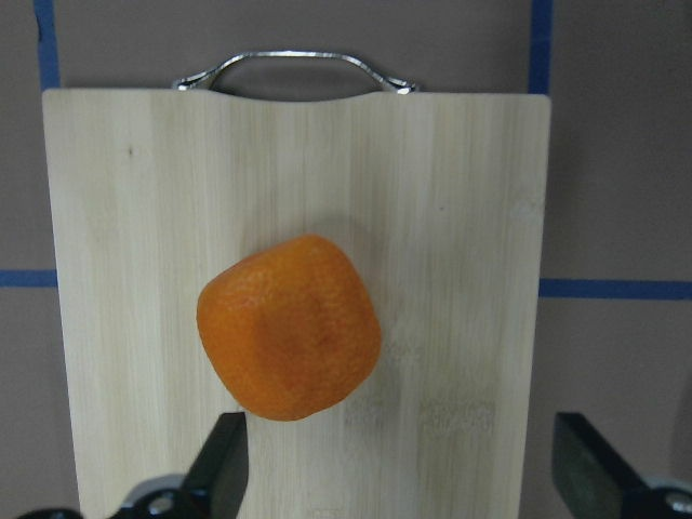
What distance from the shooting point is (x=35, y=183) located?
0.259 m

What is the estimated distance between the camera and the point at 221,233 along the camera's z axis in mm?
248

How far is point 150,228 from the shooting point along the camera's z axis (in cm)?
25.0

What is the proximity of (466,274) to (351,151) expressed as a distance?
0.081 metres

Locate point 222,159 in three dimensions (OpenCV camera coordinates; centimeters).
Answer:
(-6.1, -4.9, 24.2)

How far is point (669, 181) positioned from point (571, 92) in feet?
0.210

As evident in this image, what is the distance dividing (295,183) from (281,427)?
0.127 metres

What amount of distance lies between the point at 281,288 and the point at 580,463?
113mm

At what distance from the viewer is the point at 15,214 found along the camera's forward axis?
0.862 ft

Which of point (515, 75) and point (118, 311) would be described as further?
point (118, 311)

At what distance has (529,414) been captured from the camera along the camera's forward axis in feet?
0.866

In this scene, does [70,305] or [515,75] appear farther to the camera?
[70,305]

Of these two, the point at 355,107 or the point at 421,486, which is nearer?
the point at 355,107

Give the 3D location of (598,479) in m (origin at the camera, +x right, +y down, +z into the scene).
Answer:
(0.059, 0.052, 0.119)

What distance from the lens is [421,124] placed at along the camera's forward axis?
0.234 m

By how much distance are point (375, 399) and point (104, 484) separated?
16.1 cm

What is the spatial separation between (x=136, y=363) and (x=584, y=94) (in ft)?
0.850

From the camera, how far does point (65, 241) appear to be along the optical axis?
0.253 metres

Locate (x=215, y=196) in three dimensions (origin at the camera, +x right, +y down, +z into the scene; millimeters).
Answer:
(-65, -32, 245)

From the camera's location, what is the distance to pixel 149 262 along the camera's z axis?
25.3 cm

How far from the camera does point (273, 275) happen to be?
19.3 centimetres
